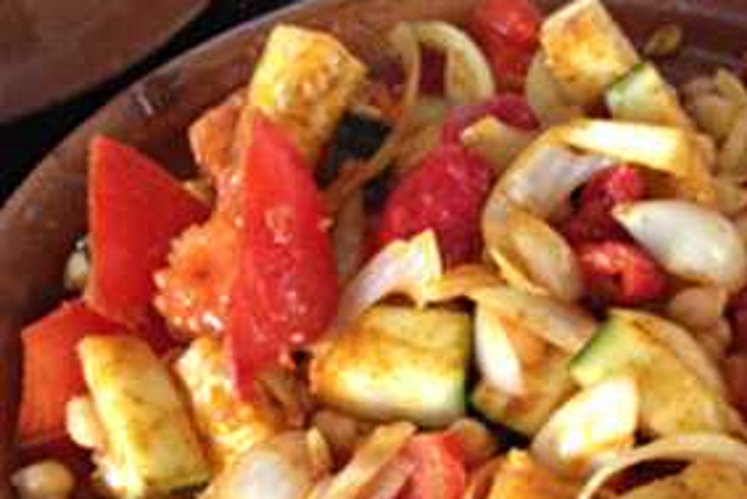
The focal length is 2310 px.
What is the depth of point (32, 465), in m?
0.559
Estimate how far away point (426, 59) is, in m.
0.629
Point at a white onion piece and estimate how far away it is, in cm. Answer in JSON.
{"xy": [684, 455], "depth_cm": 52.9}
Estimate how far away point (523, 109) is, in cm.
59.5
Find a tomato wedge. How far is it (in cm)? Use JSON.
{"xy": [278, 257], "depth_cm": 54.1}
